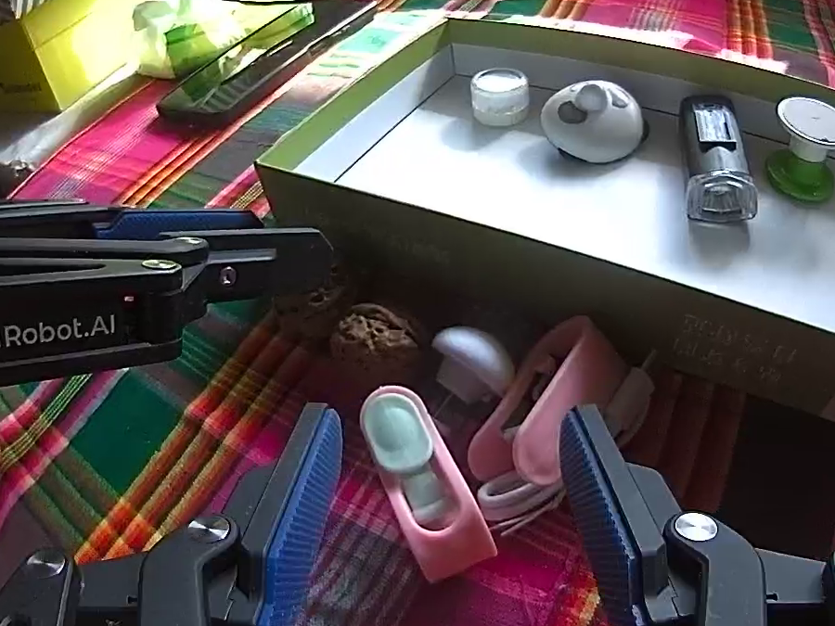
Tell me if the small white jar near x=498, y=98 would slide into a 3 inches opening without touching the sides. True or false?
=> True.
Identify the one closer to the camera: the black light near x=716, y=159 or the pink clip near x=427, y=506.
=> pink clip
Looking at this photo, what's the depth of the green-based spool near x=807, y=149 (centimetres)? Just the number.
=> 19.0
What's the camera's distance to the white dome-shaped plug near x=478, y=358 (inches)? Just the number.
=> 5.8
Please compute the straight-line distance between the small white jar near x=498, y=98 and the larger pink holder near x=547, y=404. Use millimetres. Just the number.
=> 160
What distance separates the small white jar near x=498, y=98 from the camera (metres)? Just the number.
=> 0.248
